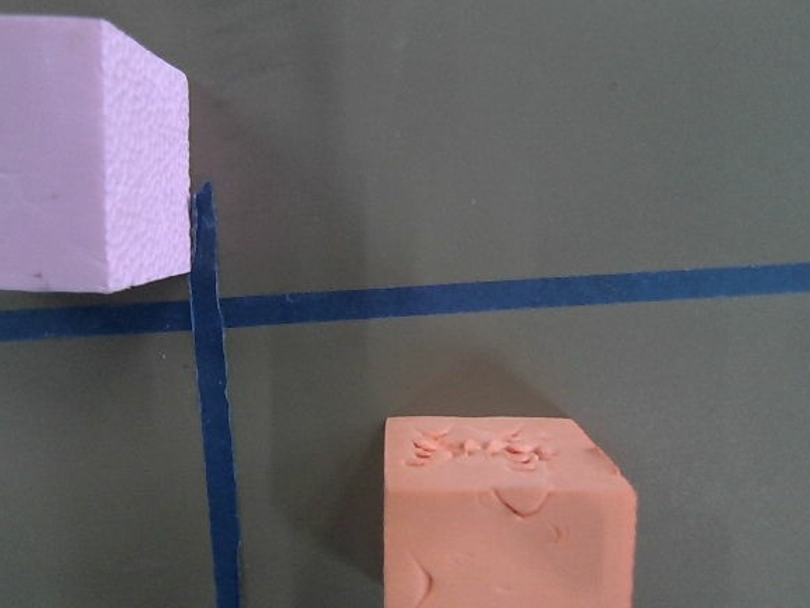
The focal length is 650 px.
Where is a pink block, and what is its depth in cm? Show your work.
Location: (80, 111)
Edges: (83, 18), (83, 290)
Span in pixels = 290 - 18 = 272 px
True span ≈ 5.9 cm
Depth = focal length * true span / span in pixels = 650 * 5.9 / 272 = 14.1 cm
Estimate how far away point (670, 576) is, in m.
0.22
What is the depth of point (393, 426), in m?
0.20
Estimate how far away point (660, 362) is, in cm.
21.6
